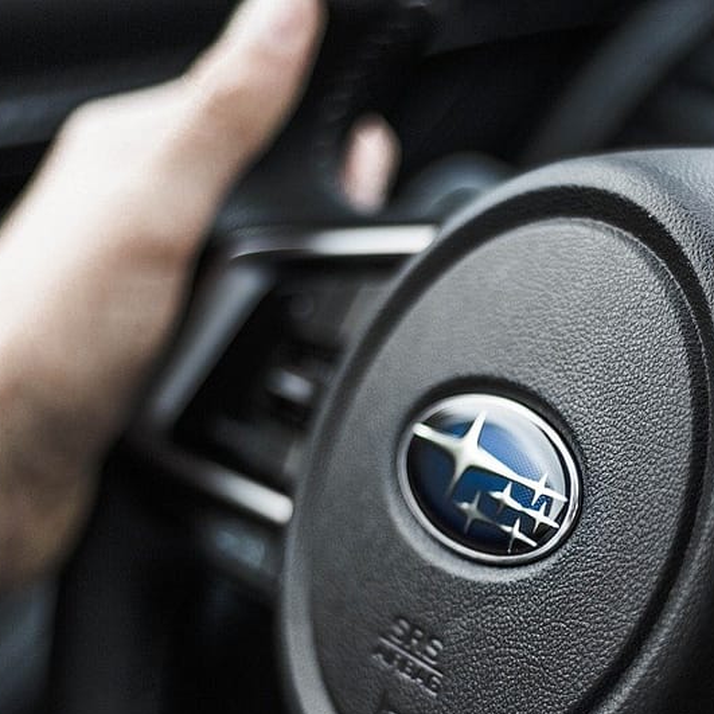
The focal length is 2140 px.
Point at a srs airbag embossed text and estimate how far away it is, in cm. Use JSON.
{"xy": [412, 655], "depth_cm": 56.4}
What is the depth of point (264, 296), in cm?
73.3
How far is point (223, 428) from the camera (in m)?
0.731
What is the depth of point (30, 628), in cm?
83.6
